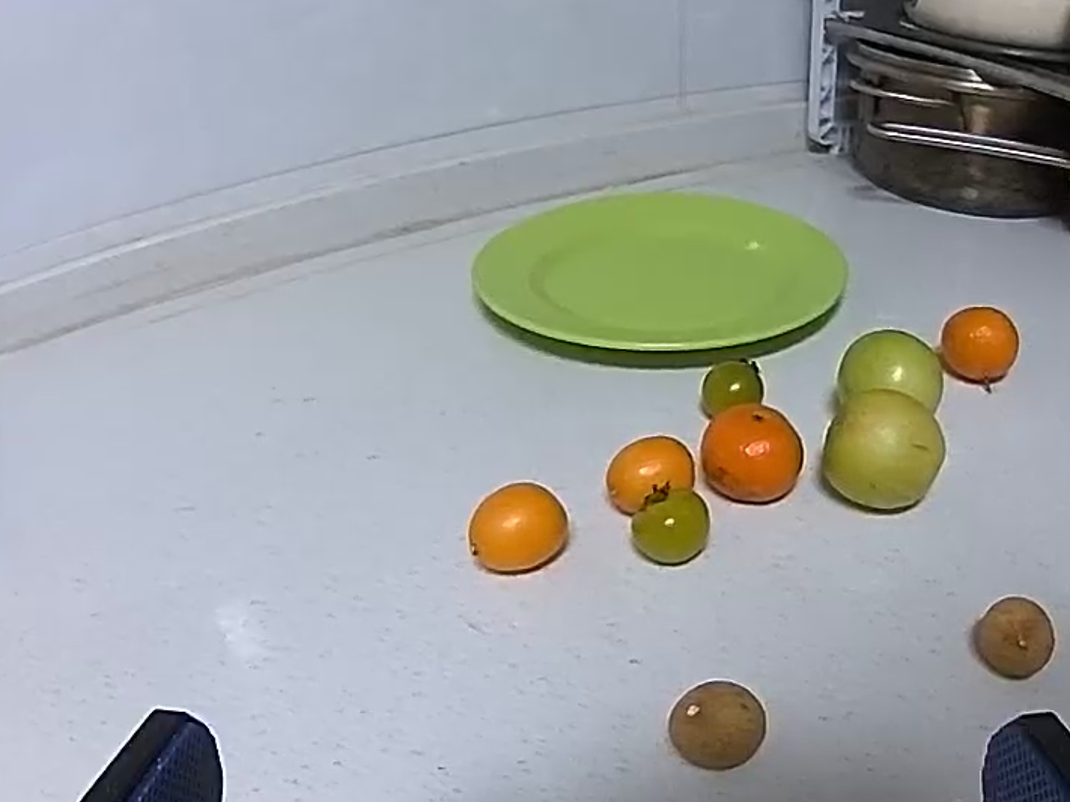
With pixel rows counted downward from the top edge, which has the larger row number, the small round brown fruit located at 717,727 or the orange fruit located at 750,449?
the small round brown fruit
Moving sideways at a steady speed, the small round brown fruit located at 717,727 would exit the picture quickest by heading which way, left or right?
right
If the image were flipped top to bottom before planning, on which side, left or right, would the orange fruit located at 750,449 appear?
right
